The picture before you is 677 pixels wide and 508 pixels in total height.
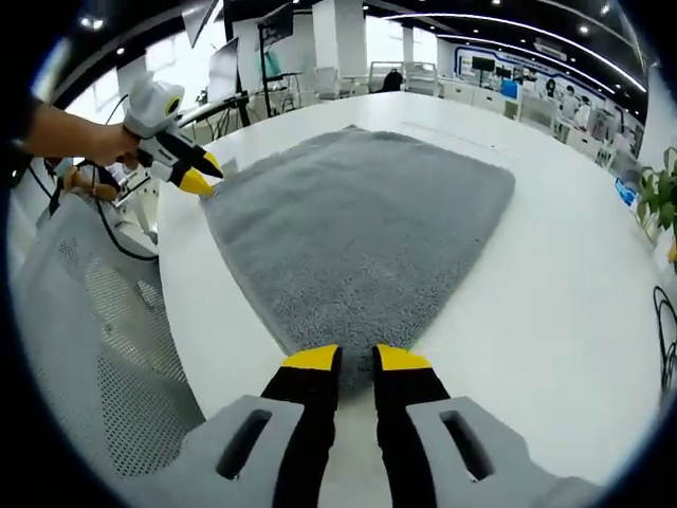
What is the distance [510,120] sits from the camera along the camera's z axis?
2.138 feet

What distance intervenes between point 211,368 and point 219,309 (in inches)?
2.10

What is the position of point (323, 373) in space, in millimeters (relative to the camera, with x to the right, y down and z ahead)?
(-11, 52, 82)

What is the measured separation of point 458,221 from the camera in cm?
21.5

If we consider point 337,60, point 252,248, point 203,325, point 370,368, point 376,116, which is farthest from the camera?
point 337,60

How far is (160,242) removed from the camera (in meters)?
0.236

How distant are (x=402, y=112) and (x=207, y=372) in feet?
2.400

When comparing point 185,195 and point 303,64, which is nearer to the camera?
point 185,195

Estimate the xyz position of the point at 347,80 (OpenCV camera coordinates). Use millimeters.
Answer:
(-41, -2774, 2981)

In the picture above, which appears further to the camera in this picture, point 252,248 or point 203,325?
point 252,248

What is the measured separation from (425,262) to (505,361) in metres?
0.105

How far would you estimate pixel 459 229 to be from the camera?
20.8 centimetres

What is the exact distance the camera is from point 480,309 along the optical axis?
14.5cm

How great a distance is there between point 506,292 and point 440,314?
2.60 inches

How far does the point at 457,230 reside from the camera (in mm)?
207

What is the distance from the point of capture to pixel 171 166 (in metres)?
0.211

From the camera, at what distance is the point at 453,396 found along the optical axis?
10.6 centimetres

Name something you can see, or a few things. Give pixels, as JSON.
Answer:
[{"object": "mesh chair", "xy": [96, 349]}]
